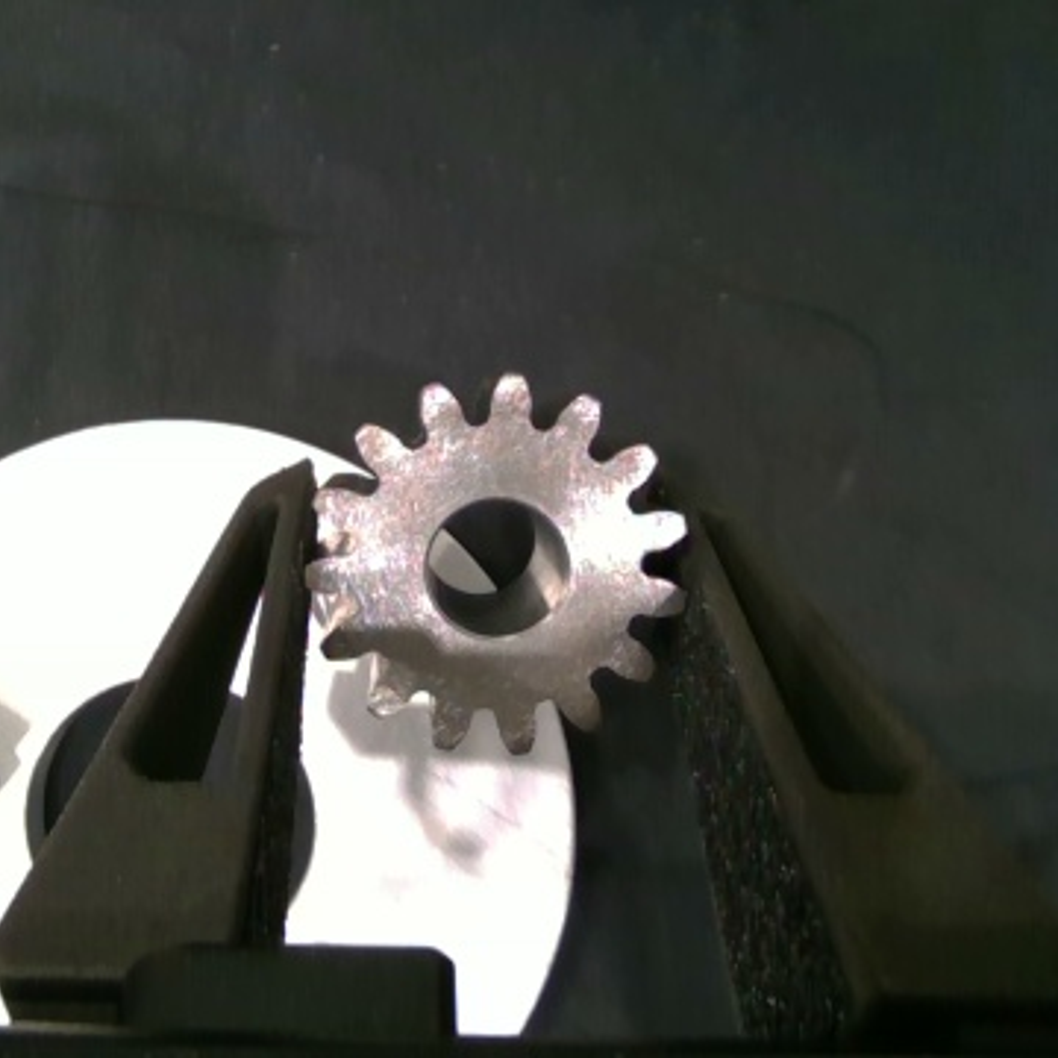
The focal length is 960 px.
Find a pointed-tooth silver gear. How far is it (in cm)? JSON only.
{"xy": [506, 665], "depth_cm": 10.5}
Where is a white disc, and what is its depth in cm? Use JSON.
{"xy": [30, 583], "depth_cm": 16.3}
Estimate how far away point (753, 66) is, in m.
0.168
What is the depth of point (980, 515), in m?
0.167
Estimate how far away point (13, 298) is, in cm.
17.4
